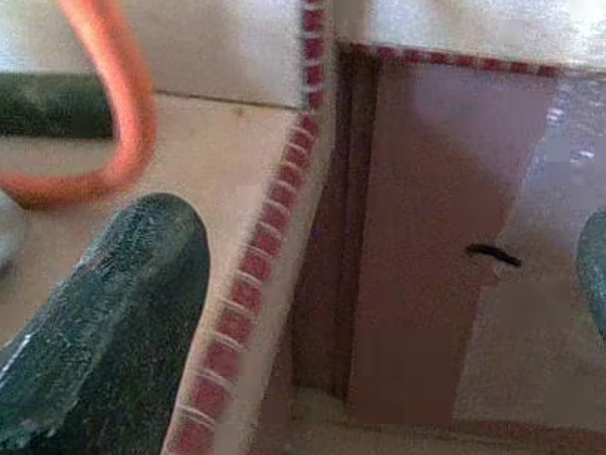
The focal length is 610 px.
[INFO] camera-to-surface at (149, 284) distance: 0.077 m
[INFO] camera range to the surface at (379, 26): 0.422 m
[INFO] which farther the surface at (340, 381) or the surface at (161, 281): The surface at (340, 381)
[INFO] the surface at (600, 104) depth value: 0.417 m
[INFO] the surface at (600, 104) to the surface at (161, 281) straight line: 0.424 m
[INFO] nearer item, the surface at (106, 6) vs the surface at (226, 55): The surface at (106, 6)
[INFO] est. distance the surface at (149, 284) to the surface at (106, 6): 0.161 m
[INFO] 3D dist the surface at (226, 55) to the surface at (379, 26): 0.111 m
